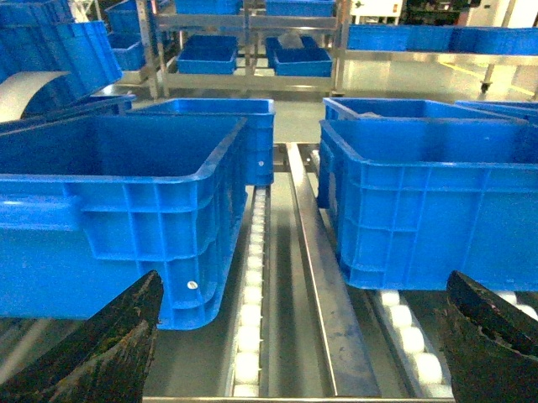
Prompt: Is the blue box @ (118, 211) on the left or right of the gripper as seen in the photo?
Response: My answer: left.

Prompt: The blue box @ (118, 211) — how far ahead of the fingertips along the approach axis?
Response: Roughly 17.1 centimetres ahead of the tips.

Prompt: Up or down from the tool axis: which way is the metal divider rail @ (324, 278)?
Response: You'd move down.

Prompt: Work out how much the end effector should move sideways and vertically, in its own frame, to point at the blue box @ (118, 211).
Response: It's 14.1 centimetres left and 7.8 centimetres down.

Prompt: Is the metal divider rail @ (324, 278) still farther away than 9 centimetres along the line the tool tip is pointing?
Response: yep

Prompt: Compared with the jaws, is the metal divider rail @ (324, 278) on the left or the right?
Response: Hmm, right.

